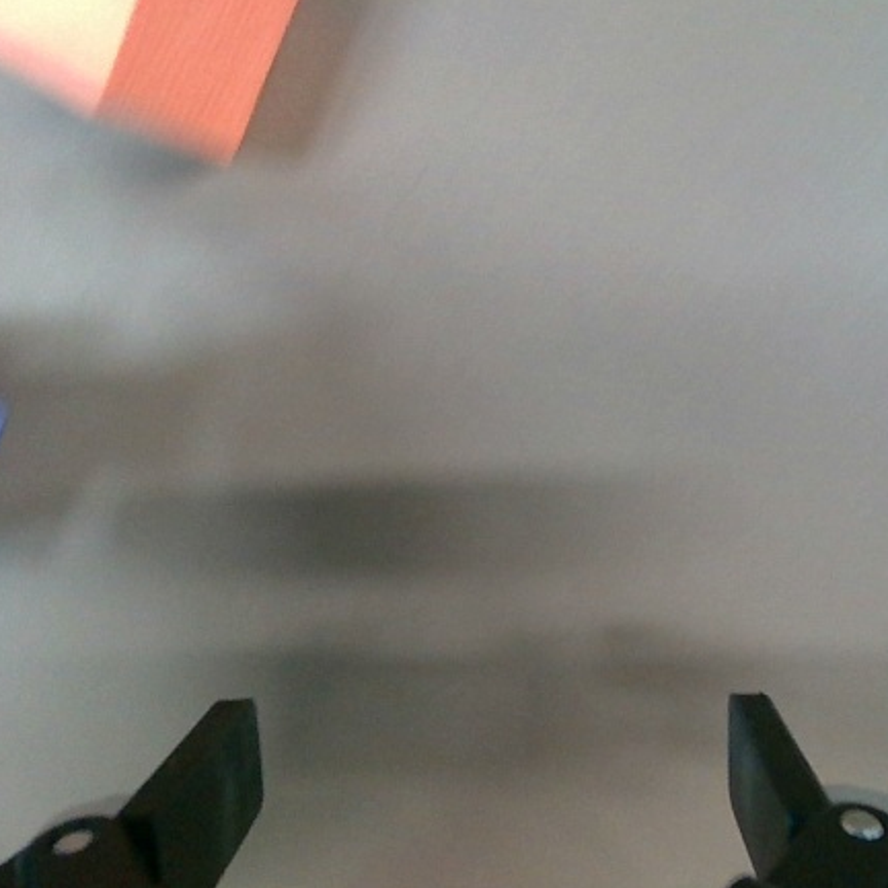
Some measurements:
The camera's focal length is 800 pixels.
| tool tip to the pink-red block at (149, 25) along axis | 6.6 cm |
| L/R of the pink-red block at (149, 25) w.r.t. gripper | Left |
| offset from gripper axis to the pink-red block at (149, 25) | Left 9.5 cm, up 15.8 cm |
